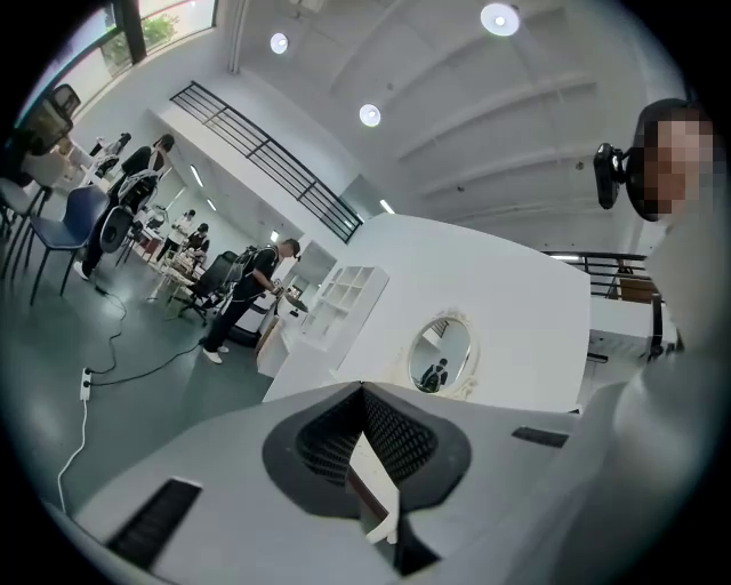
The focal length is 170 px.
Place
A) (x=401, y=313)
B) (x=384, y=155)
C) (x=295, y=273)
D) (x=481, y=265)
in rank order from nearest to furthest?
1. (x=481, y=265)
2. (x=401, y=313)
3. (x=384, y=155)
4. (x=295, y=273)

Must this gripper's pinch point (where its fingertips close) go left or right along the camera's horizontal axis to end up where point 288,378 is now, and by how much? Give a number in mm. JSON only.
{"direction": "left", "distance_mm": 752}

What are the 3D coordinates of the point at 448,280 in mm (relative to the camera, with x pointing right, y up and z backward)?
(763, 114, -1460)

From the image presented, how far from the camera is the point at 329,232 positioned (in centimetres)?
386.1

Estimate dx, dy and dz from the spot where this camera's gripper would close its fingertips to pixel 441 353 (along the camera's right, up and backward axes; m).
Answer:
(0.558, -0.387, -1.044)

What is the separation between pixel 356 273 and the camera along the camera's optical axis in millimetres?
2269

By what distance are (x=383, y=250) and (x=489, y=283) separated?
1.769 metres

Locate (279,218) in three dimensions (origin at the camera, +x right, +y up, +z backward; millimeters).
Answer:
(-1854, 1640, -3409)

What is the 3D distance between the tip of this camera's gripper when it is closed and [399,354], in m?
1.353

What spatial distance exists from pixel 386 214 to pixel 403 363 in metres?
3.206

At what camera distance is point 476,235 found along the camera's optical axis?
149.2 centimetres

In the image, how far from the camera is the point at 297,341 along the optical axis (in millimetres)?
1563

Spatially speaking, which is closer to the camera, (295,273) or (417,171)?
(417,171)

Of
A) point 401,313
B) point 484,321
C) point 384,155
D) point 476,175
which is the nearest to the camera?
point 484,321

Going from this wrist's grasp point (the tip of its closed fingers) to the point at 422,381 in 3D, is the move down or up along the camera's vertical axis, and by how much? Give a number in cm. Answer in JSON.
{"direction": "down", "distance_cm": 58.0}

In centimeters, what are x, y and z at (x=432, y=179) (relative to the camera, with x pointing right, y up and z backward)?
(192.1, 317.1, -413.3)

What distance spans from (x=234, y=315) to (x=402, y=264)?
80.10 inches

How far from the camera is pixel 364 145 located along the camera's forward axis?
376.8 centimetres

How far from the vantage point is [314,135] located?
3.337 meters

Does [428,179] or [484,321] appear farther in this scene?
[428,179]

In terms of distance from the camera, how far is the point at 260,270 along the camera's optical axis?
1587 mm

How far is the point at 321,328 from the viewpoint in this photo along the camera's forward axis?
2.398 meters

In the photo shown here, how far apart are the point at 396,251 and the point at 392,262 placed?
0.192 metres

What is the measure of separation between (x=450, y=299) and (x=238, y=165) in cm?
436.7

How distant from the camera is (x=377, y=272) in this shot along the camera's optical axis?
2021mm

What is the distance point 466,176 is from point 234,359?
6013 mm

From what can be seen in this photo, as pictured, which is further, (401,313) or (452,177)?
(452,177)
